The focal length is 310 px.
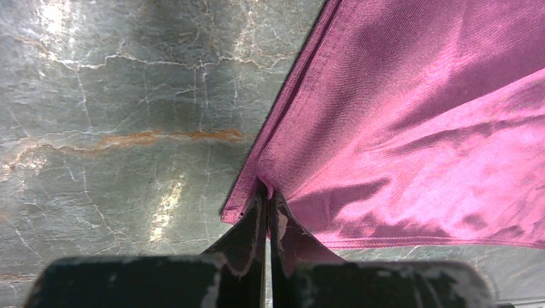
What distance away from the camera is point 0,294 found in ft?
0.46

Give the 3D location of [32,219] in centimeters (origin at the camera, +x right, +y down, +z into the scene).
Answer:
(-9.6, 2.7, 12.1)

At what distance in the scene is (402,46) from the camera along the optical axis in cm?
12.3

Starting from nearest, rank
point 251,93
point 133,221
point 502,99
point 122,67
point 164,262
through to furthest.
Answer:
point 164,262 → point 122,67 → point 251,93 → point 133,221 → point 502,99

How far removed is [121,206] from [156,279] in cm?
11.3

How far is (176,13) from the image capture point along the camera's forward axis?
92 millimetres

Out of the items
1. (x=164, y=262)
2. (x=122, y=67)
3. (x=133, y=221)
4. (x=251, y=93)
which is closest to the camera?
(x=164, y=262)

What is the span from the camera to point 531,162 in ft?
0.71

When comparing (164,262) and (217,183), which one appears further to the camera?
(217,183)

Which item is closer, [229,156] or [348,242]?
[229,156]

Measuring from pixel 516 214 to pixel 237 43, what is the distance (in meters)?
0.30

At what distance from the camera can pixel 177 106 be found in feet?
0.36

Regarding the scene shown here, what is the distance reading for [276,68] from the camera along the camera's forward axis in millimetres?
114

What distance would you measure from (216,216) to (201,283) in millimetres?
125

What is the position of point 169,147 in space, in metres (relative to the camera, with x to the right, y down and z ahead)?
(-0.040, -0.002, 0.120)

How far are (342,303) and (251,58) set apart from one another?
0.306ft

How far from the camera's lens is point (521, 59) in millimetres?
148

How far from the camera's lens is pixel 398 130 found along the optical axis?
0.503 ft

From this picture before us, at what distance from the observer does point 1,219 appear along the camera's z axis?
0.12 metres

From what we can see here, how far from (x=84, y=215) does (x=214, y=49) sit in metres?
0.09

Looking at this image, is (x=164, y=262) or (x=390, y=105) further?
(x=390, y=105)

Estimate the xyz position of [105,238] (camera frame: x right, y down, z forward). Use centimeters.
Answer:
(-7.7, 3.9, 14.0)

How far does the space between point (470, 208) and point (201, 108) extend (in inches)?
8.81
